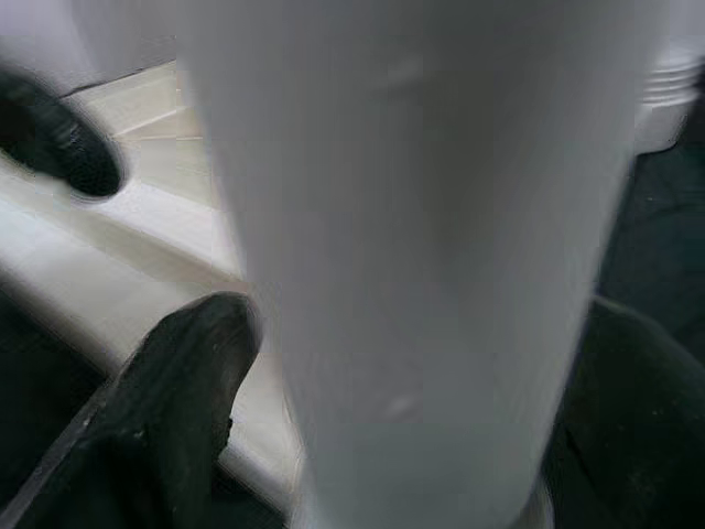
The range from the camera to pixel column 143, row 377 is 6 cm.
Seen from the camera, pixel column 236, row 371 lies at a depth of 8 cm.
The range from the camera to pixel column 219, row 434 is 8 cm.
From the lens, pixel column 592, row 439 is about 7 cm away.
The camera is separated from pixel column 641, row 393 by 6 cm.
